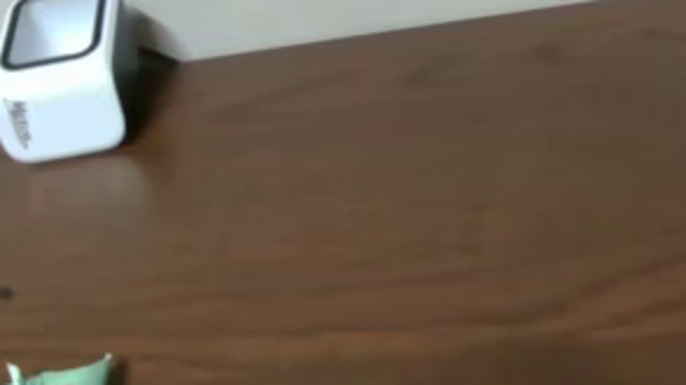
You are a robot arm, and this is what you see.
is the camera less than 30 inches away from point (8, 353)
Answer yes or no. Yes
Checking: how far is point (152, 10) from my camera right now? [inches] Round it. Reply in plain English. About 24 inches from the camera.
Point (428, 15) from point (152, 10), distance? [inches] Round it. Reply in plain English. Looks like 9 inches.
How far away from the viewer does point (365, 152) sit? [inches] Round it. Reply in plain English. It's about 18 inches away.
